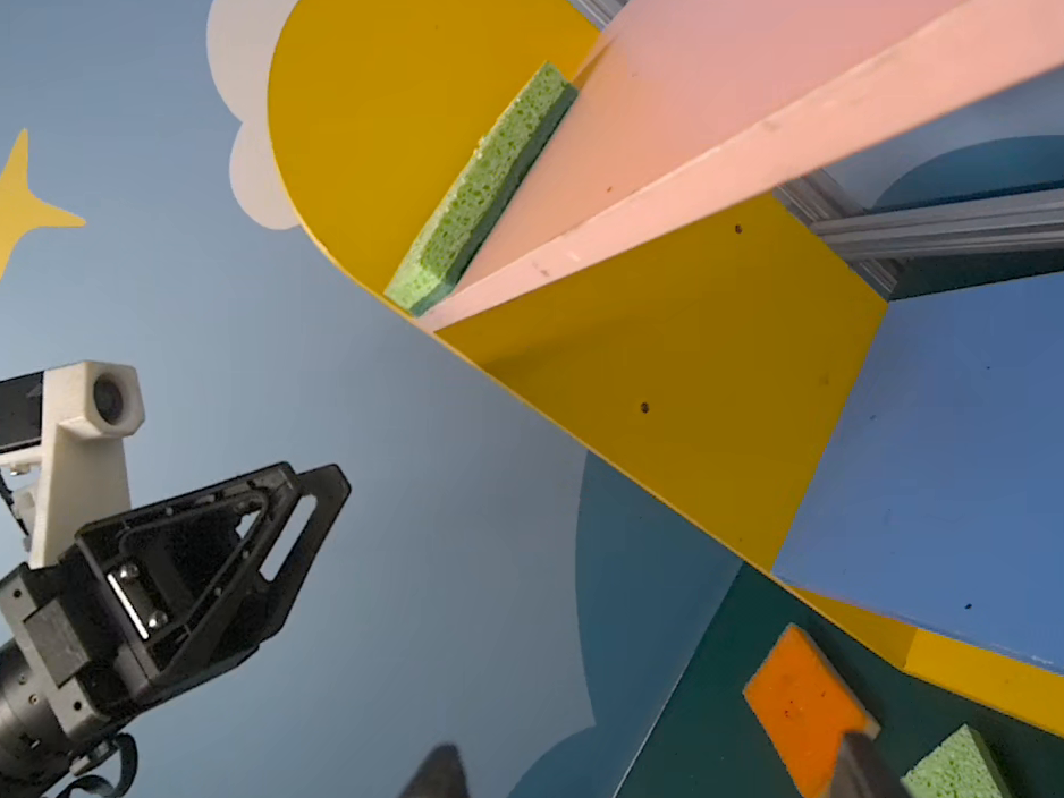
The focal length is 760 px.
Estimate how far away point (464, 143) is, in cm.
42.1
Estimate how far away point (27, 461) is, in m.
0.31
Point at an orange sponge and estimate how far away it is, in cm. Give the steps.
Location: (804, 706)
Edges: (774, 742), (845, 685)
Apparent span = sqrt((845 - 774)^2 + (742 - 685)^2) = 91 px
Physical span ≈ 7.0 cm
Distance = focal length * physical span / apparent span = 760 * 7.0 / 91 = 58.5 cm
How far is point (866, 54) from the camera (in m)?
0.10
